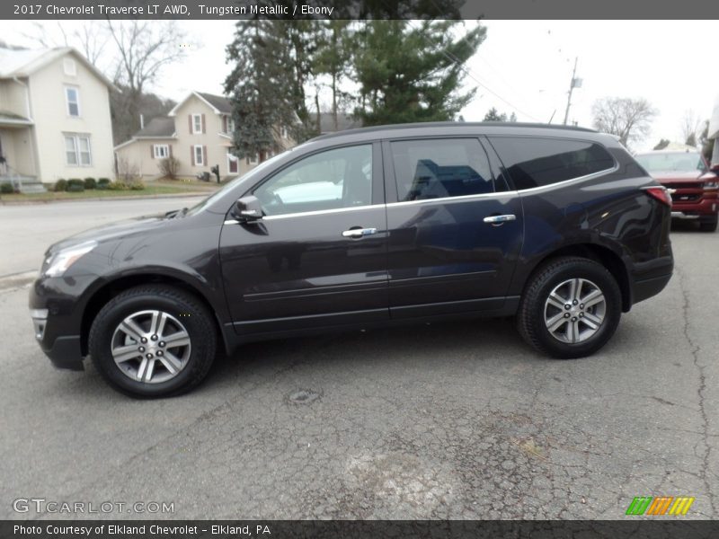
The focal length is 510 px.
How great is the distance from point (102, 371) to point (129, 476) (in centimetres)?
104

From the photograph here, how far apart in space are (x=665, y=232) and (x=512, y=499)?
2891mm

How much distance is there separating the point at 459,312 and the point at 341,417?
1314 mm

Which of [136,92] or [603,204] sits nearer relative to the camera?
[603,204]

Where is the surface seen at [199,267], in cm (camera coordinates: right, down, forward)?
(-111, -2, 352)

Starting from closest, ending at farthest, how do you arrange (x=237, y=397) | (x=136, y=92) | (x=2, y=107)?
1. (x=237, y=397)
2. (x=2, y=107)
3. (x=136, y=92)

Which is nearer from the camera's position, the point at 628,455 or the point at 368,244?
the point at 628,455

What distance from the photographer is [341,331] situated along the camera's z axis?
12.6 ft

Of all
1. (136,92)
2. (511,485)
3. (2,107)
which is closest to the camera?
(511,485)

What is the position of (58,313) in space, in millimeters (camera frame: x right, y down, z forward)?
(-2042, 302, 3439)

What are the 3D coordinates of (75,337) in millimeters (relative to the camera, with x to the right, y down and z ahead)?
(-1944, 465, 3473)

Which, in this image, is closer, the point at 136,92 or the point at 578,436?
the point at 578,436

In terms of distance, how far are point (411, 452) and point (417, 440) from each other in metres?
0.13

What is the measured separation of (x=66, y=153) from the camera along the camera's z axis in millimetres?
30000

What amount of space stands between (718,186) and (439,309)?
9.25 m

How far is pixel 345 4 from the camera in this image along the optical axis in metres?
27.8

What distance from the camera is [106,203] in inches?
864

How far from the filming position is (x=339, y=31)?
2856cm

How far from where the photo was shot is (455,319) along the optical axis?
4.04 metres

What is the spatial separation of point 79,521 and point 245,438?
93cm

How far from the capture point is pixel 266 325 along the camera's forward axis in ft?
12.2

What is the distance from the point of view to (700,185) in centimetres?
1005

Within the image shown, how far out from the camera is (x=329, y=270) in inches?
145
